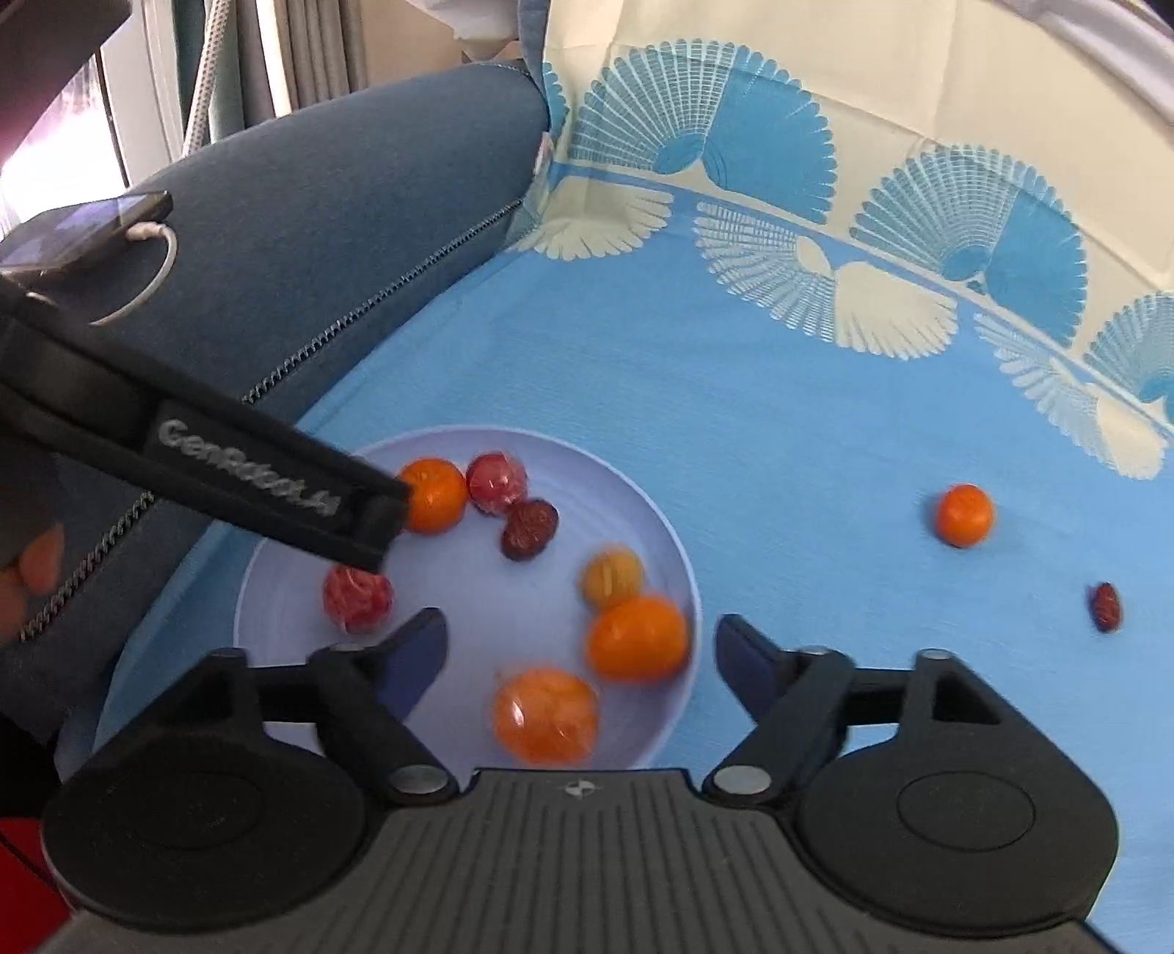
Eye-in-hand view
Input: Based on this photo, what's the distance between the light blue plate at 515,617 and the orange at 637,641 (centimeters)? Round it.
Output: Just about 6 centimeters.
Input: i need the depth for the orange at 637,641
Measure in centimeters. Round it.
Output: Roughly 20 centimeters.
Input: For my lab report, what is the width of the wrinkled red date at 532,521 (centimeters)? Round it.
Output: I'd say 2 centimeters.
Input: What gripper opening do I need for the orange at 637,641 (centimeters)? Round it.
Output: I'd say 4 centimeters.
